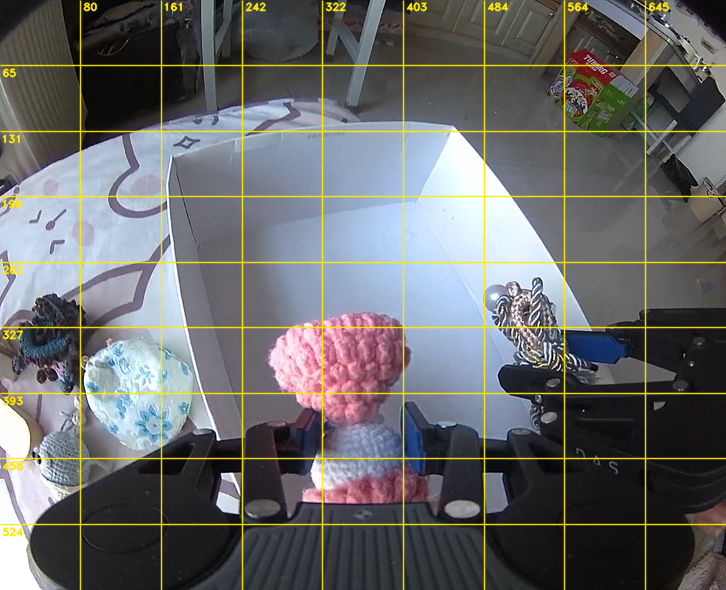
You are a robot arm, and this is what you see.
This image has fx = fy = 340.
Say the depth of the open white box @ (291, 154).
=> 252 mm
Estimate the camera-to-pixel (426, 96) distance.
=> 830 mm
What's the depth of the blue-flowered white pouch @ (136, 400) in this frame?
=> 214 mm
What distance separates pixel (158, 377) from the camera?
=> 224 mm
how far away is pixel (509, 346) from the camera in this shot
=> 317 mm
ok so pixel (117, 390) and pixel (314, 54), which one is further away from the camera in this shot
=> pixel (314, 54)
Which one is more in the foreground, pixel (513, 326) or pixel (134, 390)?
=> pixel (513, 326)
